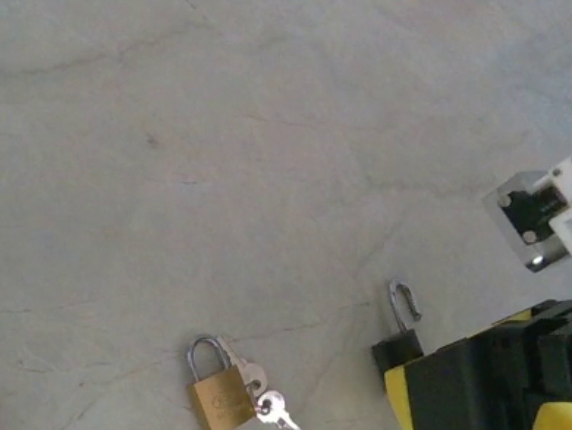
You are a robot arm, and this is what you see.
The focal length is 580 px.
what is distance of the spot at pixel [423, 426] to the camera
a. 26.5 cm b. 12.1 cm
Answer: a.
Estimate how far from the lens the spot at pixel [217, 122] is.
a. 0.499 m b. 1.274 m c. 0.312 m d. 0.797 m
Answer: c.
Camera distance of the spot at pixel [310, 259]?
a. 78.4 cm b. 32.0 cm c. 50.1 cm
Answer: b.
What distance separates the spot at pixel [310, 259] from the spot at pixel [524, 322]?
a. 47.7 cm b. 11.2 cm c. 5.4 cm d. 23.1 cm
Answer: b.
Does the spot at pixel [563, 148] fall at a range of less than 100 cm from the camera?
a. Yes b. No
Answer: a.
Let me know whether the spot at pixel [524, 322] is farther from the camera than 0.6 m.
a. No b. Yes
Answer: a.
